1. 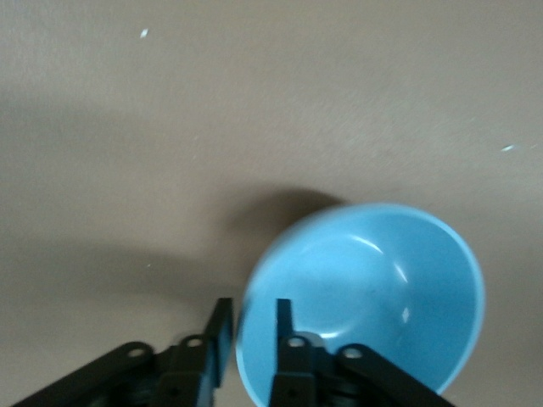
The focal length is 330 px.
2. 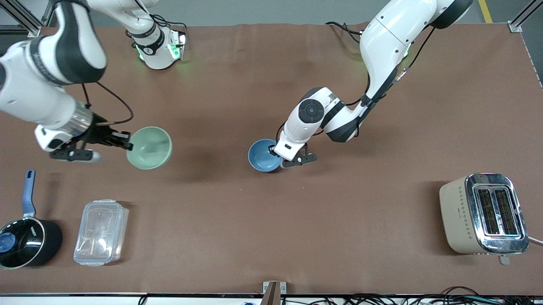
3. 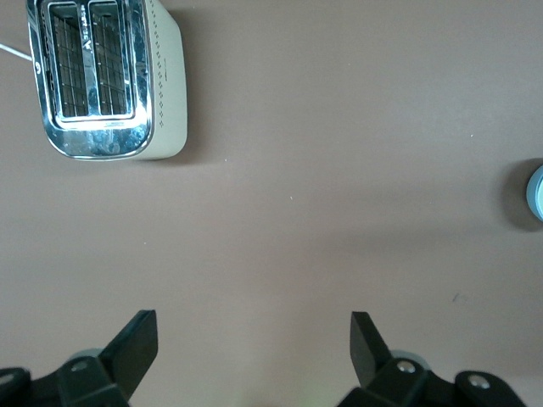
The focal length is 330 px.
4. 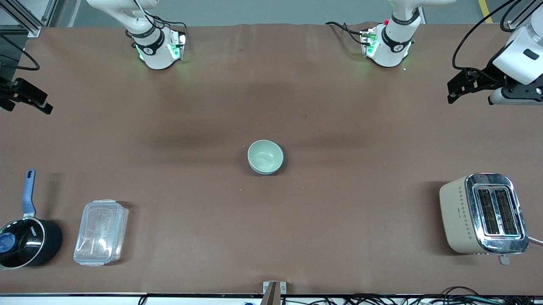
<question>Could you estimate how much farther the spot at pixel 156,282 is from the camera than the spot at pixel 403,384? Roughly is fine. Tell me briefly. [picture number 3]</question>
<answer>Something like 55 cm.</answer>
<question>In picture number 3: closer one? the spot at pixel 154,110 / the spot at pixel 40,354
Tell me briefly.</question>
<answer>Looks like the spot at pixel 154,110.</answer>
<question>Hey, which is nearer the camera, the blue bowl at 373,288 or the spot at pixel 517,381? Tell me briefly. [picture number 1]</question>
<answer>The blue bowl at 373,288 is closest.</answer>
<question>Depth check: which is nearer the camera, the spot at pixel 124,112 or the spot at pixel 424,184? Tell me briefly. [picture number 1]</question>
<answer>Should be the spot at pixel 124,112.</answer>
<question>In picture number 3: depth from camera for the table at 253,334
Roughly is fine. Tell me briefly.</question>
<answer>Its depth is about 65 cm.</answer>
